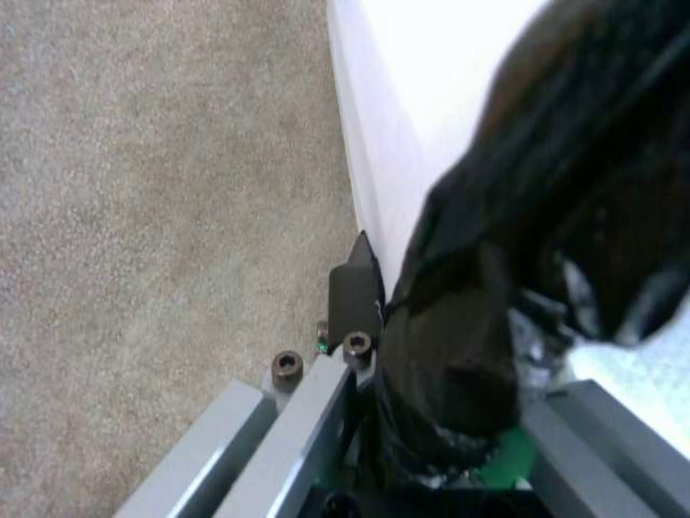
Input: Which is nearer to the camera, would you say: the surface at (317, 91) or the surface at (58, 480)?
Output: the surface at (58, 480)
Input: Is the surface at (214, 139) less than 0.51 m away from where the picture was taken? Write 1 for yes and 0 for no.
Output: 1
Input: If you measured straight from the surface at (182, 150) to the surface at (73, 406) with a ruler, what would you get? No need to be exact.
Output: 0.16 m
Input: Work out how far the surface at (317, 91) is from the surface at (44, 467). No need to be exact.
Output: 0.31 m
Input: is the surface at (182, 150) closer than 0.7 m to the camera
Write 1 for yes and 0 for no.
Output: 1
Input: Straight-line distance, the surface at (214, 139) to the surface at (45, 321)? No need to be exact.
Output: 0.15 m
